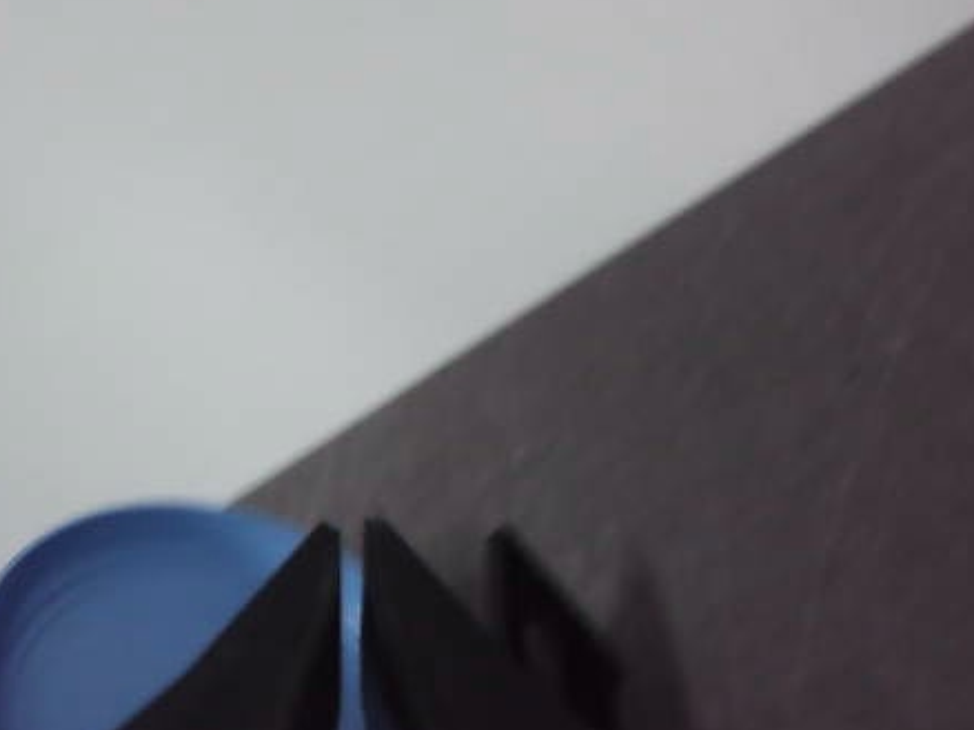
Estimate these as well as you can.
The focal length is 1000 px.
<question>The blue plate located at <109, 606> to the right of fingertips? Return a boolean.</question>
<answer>false</answer>
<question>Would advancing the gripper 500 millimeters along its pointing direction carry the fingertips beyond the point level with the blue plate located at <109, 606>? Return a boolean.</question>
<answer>true</answer>
